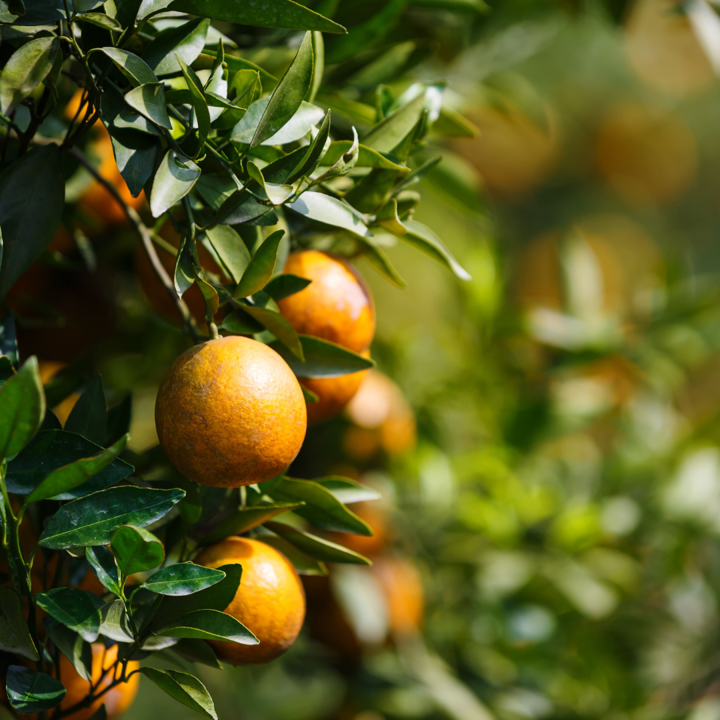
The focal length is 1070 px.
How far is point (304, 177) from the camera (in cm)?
46.8
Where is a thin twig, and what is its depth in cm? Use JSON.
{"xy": [145, 244], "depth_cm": 51.2}
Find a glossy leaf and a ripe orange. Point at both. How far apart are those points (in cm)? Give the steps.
Glossy leaf: at (106, 515), depth ≈ 45.7 cm
Ripe orange: at (230, 413), depth ≈ 46.3 cm
Offset across the image ≈ 6.8 cm
Depth offset = 46.3 - 45.7 = 0.6 cm
Straight-line distance = sqrt(offset across the image^2 + depth offset^2) = sqrt(6.8^2 + 0.6^2) = 6.8 cm
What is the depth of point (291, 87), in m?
0.462
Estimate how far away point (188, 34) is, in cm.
48.0
